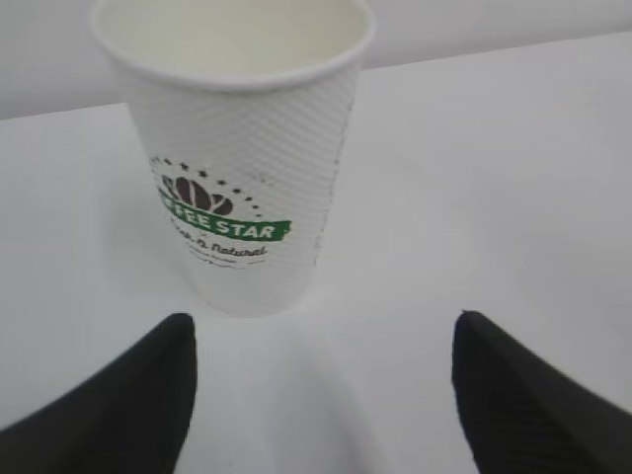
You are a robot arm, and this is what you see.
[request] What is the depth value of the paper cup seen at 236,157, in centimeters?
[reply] 14 centimeters
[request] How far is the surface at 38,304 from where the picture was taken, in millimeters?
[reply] 207 millimeters
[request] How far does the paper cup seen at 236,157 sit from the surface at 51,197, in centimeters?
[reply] 17 centimeters
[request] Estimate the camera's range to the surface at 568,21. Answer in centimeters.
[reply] 48 centimeters
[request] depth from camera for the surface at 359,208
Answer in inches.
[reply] 10 inches
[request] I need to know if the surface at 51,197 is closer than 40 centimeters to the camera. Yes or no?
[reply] yes
